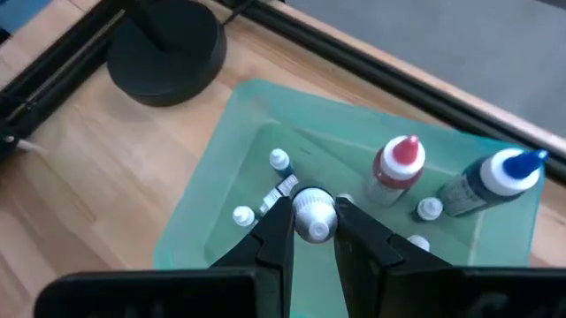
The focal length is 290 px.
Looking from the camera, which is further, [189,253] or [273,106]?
[273,106]

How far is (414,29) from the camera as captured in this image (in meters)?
1.301

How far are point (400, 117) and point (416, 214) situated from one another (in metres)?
0.099

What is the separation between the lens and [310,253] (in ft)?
0.898

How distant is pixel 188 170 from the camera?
1.064 feet

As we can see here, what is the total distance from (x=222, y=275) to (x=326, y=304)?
254mm

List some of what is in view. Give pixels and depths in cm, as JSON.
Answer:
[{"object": "small white-capped bottle", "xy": [313, 215], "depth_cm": 9.4}]

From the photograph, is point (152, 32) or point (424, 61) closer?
point (152, 32)

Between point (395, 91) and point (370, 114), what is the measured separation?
0.122 ft

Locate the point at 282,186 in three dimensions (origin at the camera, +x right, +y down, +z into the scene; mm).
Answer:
(-4, 26, 281)

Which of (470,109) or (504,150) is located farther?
(470,109)

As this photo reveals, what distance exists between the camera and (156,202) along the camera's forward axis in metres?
0.317

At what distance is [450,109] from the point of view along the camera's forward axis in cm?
28.3

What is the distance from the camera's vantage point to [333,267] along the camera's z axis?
26.7cm

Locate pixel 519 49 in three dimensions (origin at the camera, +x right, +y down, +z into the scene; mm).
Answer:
(970, -460, 1180)

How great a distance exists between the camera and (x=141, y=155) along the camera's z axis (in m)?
0.340

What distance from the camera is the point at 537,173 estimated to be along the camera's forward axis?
17.1cm

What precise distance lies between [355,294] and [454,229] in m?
0.230
